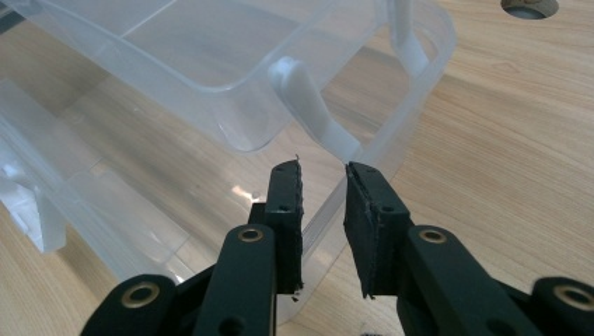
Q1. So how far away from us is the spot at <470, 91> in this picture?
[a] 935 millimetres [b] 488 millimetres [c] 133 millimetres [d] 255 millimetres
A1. [d] 255 millimetres

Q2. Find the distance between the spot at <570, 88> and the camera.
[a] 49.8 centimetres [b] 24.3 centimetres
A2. [b] 24.3 centimetres

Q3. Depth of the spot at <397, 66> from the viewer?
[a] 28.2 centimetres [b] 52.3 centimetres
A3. [a] 28.2 centimetres

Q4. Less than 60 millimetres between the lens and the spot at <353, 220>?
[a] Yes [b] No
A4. [b] No

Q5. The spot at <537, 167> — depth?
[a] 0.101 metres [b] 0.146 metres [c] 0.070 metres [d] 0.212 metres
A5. [d] 0.212 metres

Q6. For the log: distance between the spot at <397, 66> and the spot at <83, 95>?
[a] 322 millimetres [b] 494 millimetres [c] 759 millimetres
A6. [a] 322 millimetres

